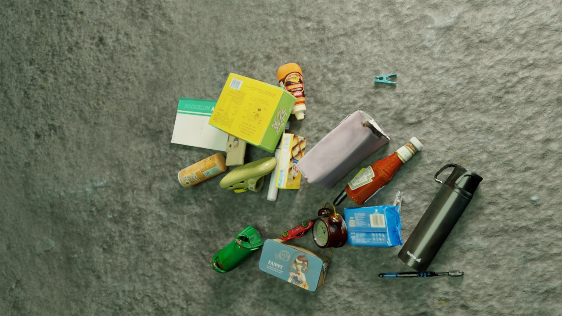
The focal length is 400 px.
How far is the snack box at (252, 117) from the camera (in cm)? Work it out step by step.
Edges: (219, 95), (285, 124)
Real span ~ 19.0 cm
Span in pixels = sqrt((285 - 219)**2 + (124 - 95)**2) = 72 px
Depth = focal length * real span / span in pixels = 400 * 19.0 / 72 = 105.6 cm
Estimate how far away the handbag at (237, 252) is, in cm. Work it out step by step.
Edges: (215, 270), (258, 233)
Real span ~ 15.3 cm
Span in pixels = sqrt((258 - 215)**2 + (270 - 233)**2) = 57 px
Depth = focal length * real span / span in pixels = 400 * 15.3 / 57 = 107.4 cm
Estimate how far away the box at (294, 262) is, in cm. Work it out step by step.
Edges: (261, 252), (326, 276)
Real span ~ 17.7 cm
Span in pixels = sqrt((326 - 261)**2 + (276 - 252)**2) = 69 px
Depth = focal length * real span / span in pixels = 400 * 17.7 / 69 = 102.6 cm
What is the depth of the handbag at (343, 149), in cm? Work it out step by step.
Edges: (305, 179), (376, 123)
Real span ~ 21.5 cm
Span in pixels = sqrt((376 - 305)**2 + (179 - 123)**2) = 90 px
Depth = focal length * real span / span in pixels = 400 * 21.5 / 90 = 95.6 cm
